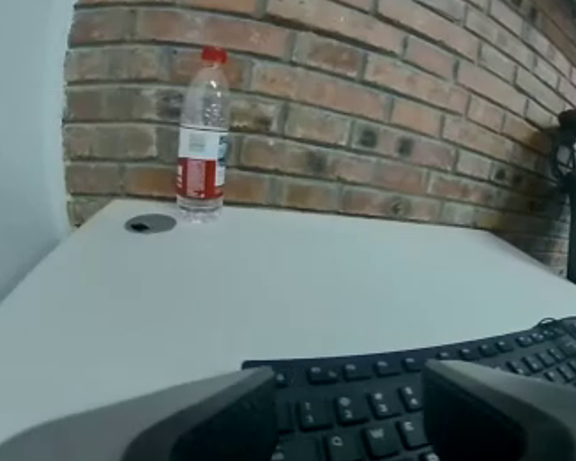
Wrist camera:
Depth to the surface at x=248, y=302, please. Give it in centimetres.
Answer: Estimated at 23.1 cm.
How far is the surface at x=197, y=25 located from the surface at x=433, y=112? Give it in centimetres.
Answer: It's about 42.5 cm.
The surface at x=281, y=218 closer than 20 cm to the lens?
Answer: no
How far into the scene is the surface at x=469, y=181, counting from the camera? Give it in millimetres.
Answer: Close to 498 mm.
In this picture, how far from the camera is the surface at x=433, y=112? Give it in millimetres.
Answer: Looks like 432 mm.
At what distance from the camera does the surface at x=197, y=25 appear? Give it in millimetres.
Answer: Looks like 340 mm.
